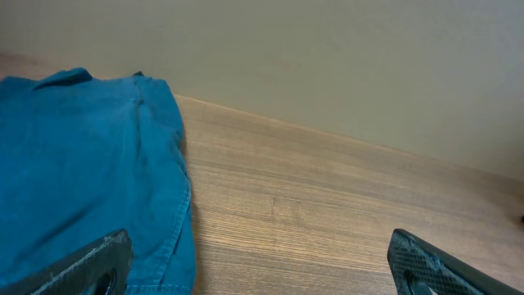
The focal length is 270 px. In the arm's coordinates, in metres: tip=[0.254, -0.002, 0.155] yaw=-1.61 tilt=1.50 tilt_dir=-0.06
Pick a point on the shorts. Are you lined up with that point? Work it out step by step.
Shorts: pixel (82, 164)
Where the gripper would land if lowered vertically: below the picture
Error right in the picture ≈ -0.155 m
Error up in the picture ≈ 0.161 m
Picture right, in the arm's axes = (cos(yaw), sin(yaw)) = (cos(-1.61), sin(-1.61)) = (-0.039, -0.999)
Picture up, in the arm's axes = (-sin(yaw), cos(yaw)) = (0.999, -0.039)
Move = error right * picture right + error up * picture up = -0.155 * (-0.039, -0.999) + 0.161 * (0.999, -0.039) = (0.167, 0.149) m
Target = tip + move = (0.254, -0.002) + (0.167, 0.149) = (0.421, 0.147) m
Length of the move = sqrt(0.167^2 + 0.149^2) = 0.224 m
Lined up (within 0.02 m)? 0.224 >= 0.02, so no
